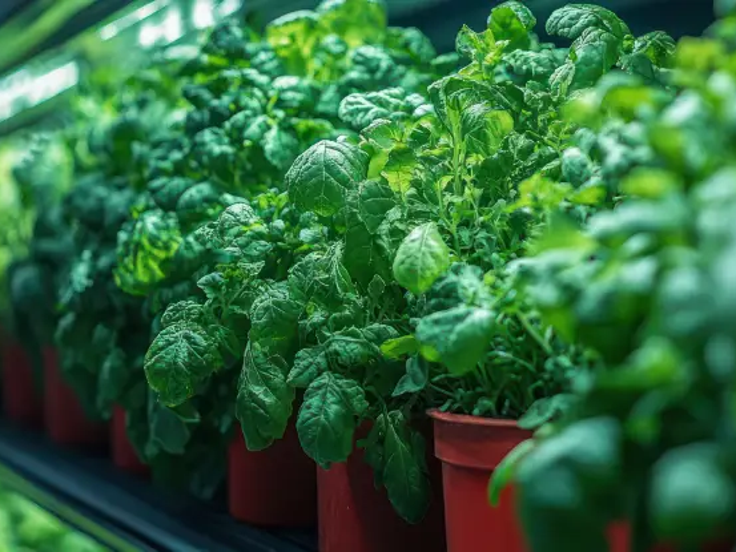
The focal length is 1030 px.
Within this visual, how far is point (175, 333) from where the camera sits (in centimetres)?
103

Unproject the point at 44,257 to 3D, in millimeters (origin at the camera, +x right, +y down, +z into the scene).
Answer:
(-549, -32, 1723)

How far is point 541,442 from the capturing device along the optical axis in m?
0.62

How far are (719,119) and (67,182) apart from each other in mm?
1408

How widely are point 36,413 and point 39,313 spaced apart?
40 centimetres

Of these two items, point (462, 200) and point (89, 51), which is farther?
point (89, 51)

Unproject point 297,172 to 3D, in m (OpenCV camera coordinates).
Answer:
(-0.07, -0.10, 0.95)

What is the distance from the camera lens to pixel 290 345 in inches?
41.5

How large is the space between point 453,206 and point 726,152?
43 centimetres

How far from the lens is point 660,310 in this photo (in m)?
0.52

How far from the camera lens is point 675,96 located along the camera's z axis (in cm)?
84

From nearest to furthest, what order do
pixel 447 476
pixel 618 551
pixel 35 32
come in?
pixel 618 551, pixel 447 476, pixel 35 32

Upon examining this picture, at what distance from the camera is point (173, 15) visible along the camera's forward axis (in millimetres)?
1853

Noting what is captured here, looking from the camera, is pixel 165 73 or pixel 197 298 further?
pixel 165 73

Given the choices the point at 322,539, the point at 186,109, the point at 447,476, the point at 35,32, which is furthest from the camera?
the point at 35,32

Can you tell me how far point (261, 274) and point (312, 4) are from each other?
699 millimetres

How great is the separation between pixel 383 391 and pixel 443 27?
74 centimetres

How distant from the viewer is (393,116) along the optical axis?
100 cm

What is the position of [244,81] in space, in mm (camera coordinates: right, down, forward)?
(-153, -240, 1266)

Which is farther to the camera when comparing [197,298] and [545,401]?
[197,298]

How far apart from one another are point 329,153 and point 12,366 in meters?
1.34

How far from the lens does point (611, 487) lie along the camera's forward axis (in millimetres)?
543

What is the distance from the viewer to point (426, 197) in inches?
37.9
